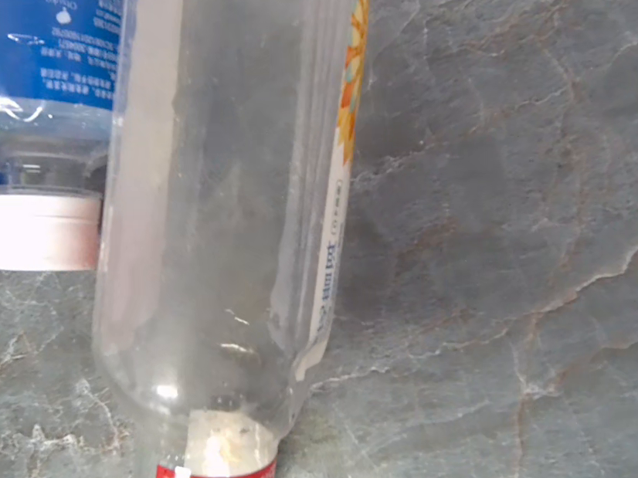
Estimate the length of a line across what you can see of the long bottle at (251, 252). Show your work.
Real span ≈ 5.9 cm
Opposite edges: (104, 239), (337, 261)
Apparent span = √((337 − 104)² + (261 − 239)²) = 234 px
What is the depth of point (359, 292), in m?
0.176
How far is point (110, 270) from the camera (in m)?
0.129
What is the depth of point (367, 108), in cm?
17.7
